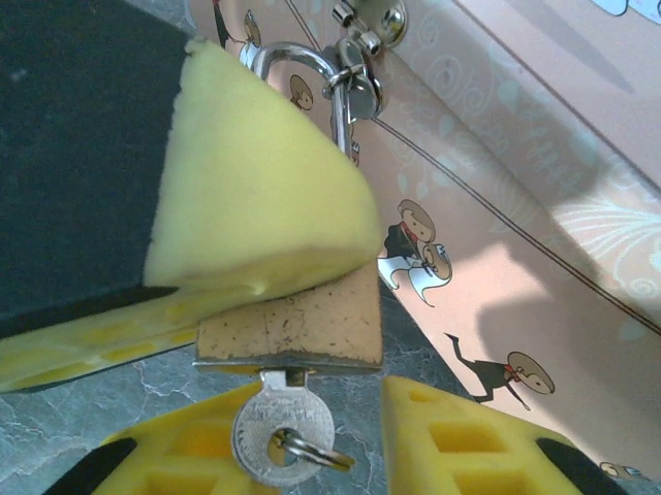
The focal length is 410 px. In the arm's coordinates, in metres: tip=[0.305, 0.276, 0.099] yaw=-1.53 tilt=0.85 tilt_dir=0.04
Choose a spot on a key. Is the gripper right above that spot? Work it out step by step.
Key: pixel (283, 409)
Going straight down, the gripper lands at: (336, 395)
Gap right in the image ~ -0.008 m
Gap up in the image ~ -0.004 m
Image right, in the arm's axes = (cos(yaw), sin(yaw)) = (cos(-1.53), sin(-1.53)) = (0.041, -0.999)
Image up, in the arm's axes = (-sin(yaw), cos(yaw)) = (0.999, 0.041)
Move = gap right * image right + gap up * image up = -0.008 * (0.041, -0.999) + (-0.004) * (0.999, 0.041) = (-0.004, 0.008) m
Target = tip + move = (0.305, 0.276) + (-0.004, 0.008) = (0.301, 0.284) m
Length of the move = sqrt((-0.004)**2 + 0.008**2) = 0.009 m
Lined up (within 0.02 m)? 0.009 < 0.02, so yes
